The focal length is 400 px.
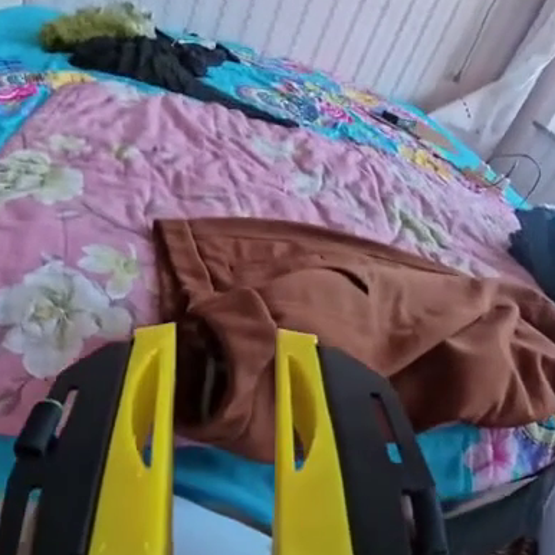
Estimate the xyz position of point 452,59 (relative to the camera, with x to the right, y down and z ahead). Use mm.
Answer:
(1221, -1516, 2489)

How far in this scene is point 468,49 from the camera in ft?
8.007

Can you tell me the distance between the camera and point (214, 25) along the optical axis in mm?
2134

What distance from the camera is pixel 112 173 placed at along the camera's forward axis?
2.136 feet

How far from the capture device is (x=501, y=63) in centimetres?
252.9

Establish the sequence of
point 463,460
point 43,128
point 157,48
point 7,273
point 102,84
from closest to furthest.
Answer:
point 7,273 → point 463,460 → point 43,128 → point 102,84 → point 157,48

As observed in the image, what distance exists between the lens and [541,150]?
2.425 metres

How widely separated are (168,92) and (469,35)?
2.347 m

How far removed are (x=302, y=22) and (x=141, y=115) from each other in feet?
6.049

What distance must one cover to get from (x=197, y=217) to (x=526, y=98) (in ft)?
9.502

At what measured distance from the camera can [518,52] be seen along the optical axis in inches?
92.55

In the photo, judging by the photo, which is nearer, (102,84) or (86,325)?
(86,325)

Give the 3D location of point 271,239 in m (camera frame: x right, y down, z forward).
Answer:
(-0.009, -0.058, 0.616)

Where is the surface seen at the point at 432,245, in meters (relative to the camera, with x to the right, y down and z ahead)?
(0.363, -0.080, 0.923)

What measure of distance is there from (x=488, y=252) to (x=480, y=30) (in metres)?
2.228

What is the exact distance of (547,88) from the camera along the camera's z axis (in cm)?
232.3

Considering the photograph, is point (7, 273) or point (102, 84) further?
point (102, 84)

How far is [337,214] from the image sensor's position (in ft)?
2.742

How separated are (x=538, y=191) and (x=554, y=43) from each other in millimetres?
988

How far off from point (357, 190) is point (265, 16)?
5.827 ft

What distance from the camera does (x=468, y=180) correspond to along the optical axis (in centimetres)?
168.5

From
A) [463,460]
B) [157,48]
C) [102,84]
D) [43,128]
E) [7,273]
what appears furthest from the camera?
[157,48]

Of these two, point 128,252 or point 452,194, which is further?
point 452,194
